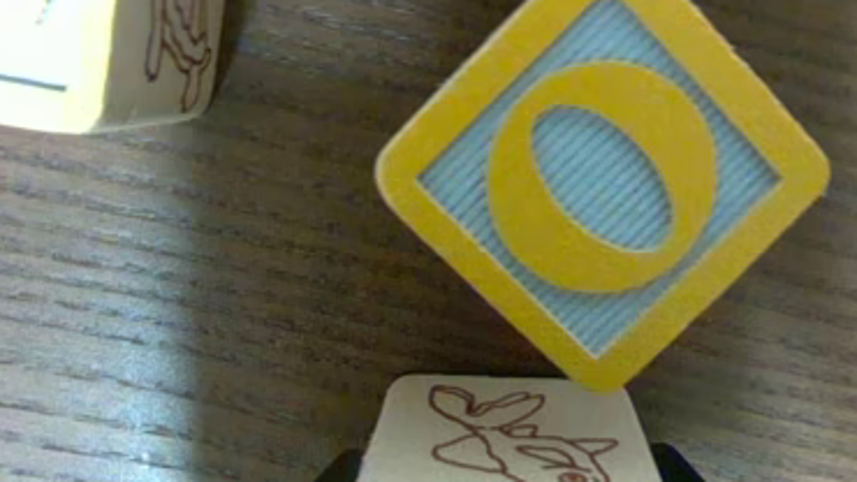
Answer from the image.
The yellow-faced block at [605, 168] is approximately 2.9 centimetres in width.
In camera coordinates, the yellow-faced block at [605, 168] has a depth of 6.4 centimetres.
